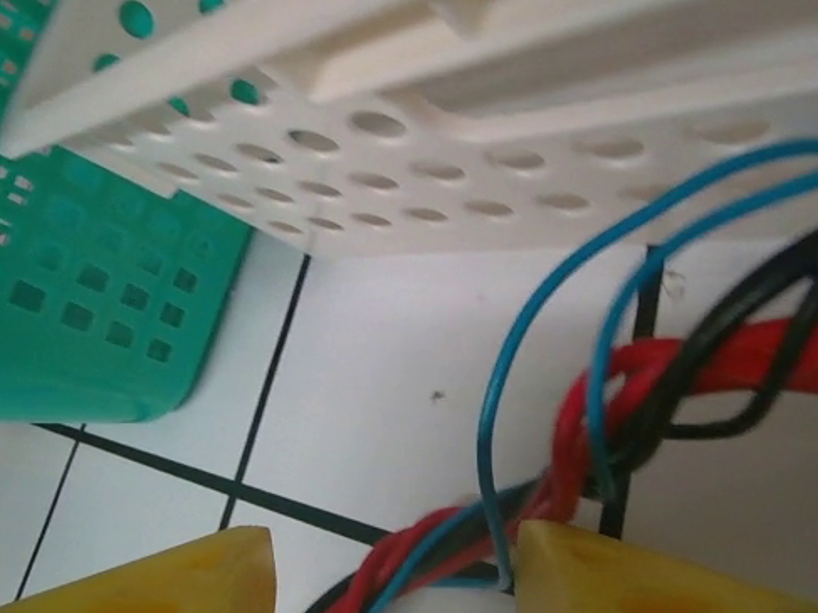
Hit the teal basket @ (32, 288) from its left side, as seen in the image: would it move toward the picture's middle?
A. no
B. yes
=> B
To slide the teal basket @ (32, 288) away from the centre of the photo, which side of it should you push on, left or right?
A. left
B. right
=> B
